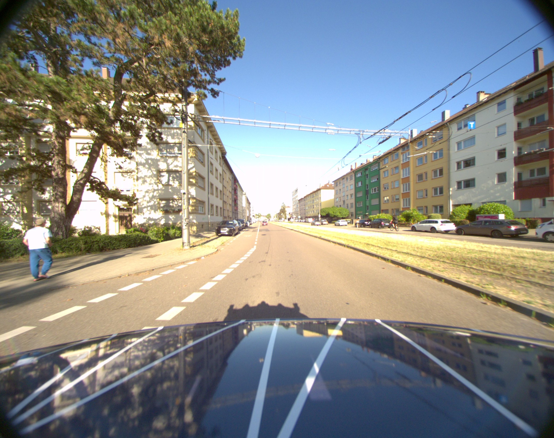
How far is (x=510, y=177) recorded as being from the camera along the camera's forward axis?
71.1 feet

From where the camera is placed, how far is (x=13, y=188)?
66.6ft

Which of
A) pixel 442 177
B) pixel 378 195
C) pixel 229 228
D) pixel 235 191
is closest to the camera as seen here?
pixel 229 228

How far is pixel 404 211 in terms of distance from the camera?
3442 cm

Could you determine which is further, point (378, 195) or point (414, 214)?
point (378, 195)

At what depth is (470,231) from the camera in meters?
17.3

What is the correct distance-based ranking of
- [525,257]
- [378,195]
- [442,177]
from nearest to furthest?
[525,257]
[442,177]
[378,195]

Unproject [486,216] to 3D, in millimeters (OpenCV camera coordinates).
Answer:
(21226, -499, 19763)

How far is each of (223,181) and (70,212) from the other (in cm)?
2815

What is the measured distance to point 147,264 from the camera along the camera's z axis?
25.2ft

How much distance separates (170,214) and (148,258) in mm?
14097

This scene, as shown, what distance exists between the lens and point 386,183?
43154 mm

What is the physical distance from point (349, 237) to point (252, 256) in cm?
679

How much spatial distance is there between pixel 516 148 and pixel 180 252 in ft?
114

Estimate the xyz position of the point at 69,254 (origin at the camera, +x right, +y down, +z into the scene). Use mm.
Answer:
(-9426, 1488, 8805)

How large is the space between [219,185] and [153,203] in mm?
14165

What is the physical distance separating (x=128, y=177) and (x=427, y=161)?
43034mm

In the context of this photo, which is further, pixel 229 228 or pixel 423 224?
pixel 423 224

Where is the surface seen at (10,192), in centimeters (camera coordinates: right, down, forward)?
(-2795, -303, 2030)

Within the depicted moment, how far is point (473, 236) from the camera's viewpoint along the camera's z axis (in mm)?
15911

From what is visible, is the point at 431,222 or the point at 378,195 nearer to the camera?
the point at 431,222

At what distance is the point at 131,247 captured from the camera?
10962 mm

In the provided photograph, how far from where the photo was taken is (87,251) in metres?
9.23
